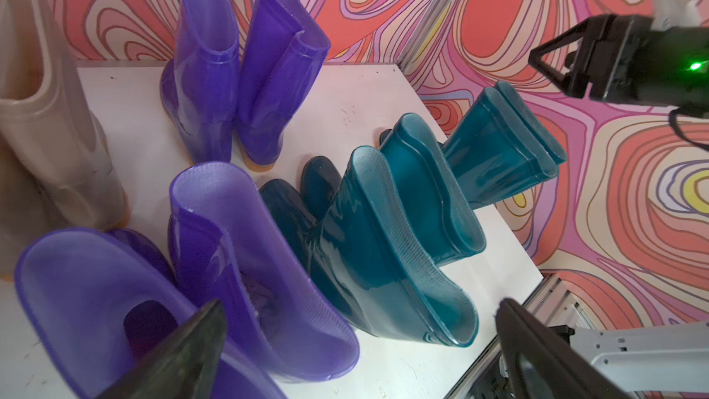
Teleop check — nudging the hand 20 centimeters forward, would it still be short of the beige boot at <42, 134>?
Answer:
no
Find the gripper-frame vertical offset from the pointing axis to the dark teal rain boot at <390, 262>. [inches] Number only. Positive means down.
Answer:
3.3
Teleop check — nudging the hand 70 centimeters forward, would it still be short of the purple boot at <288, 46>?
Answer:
no
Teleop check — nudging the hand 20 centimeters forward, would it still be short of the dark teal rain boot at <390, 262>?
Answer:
no
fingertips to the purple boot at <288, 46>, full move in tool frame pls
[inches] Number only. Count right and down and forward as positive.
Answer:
[-3.5, -1.9, 12.0]
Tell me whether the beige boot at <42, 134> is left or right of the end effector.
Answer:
left
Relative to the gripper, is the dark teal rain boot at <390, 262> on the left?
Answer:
no
